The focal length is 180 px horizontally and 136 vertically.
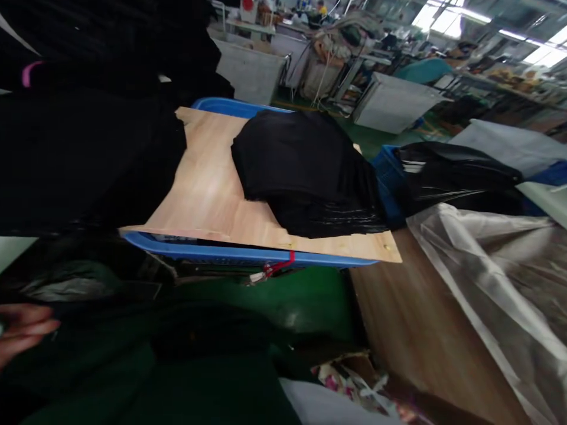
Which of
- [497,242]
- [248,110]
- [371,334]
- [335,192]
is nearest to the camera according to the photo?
[335,192]

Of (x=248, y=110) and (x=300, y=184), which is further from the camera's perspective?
(x=248, y=110)

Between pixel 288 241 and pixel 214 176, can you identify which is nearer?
pixel 288 241

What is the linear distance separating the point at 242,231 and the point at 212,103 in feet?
1.948

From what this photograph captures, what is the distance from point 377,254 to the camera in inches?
13.82

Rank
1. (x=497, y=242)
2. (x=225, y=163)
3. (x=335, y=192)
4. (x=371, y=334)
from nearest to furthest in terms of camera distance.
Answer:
(x=335, y=192), (x=225, y=163), (x=371, y=334), (x=497, y=242)

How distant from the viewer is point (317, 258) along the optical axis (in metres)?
0.320

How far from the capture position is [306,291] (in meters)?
0.975

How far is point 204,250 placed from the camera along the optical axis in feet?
0.898

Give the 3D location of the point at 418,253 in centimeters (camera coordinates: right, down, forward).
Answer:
(47.0, 19.2, 67.7)

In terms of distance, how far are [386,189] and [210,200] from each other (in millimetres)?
1286

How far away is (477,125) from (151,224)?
199.8cm

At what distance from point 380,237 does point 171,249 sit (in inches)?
14.87

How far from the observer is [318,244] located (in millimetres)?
328

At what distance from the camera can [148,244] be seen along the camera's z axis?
25.7 cm

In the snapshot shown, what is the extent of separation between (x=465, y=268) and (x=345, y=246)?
1.390 ft

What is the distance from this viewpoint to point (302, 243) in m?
0.319

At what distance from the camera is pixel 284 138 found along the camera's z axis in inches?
15.45

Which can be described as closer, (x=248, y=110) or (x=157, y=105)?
(x=157, y=105)

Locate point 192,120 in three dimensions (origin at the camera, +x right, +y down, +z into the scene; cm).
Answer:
(-23.8, -31.8, 46.2)

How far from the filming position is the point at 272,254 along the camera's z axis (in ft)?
0.989

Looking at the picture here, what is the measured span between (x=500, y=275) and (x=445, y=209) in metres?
0.245

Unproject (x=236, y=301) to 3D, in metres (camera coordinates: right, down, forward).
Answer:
(-0.224, 0.556, 0.854)
